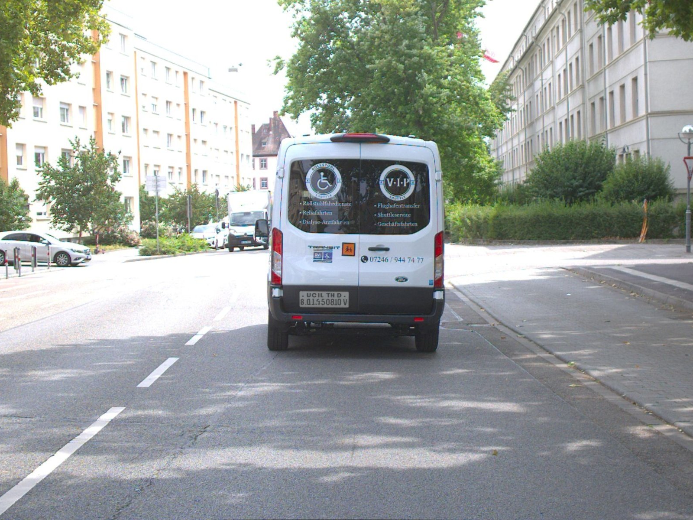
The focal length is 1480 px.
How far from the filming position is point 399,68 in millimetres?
74661

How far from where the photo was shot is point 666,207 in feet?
163

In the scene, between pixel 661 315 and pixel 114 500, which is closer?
pixel 114 500

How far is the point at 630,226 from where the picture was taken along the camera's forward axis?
2004 inches

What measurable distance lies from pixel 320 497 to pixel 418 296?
772 centimetres

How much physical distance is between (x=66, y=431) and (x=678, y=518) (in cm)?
488

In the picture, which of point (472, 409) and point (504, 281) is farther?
point (504, 281)

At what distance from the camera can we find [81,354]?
16.8m

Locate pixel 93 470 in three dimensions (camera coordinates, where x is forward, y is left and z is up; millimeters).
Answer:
(9224, 1576, -1301)

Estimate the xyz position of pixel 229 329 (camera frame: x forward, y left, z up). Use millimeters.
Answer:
(20259, 1594, -950)

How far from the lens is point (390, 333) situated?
17055 mm

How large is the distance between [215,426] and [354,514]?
326cm

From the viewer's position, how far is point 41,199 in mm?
72075

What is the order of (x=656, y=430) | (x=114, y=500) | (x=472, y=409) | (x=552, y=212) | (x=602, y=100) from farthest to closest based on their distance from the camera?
(x=602, y=100) → (x=552, y=212) → (x=472, y=409) → (x=656, y=430) → (x=114, y=500)

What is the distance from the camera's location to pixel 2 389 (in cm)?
1353

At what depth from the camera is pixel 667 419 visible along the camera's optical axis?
1175 centimetres

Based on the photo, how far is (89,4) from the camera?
4276 cm

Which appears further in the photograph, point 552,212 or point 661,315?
point 552,212

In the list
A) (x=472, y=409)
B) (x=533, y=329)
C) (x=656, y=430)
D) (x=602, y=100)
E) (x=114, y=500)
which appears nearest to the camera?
(x=114, y=500)

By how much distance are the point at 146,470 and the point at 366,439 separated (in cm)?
190

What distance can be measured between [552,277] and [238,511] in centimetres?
2362

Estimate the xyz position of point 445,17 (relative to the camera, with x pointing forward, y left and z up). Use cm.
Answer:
(7609, -509, 1235)

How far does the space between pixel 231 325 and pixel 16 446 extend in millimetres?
10351
